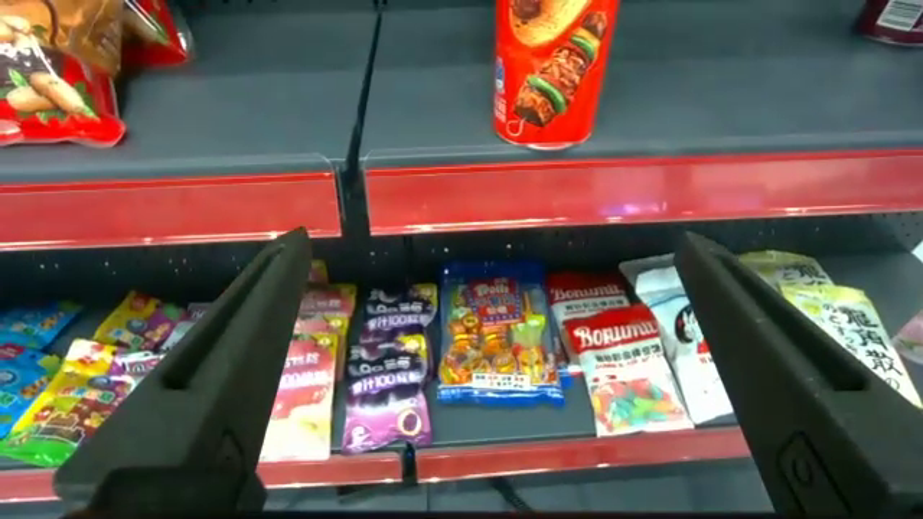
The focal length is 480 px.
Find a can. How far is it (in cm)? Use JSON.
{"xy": [553, 30], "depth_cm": 24.1}
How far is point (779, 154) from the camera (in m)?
0.287
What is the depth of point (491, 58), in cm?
39.0
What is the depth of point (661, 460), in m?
0.612
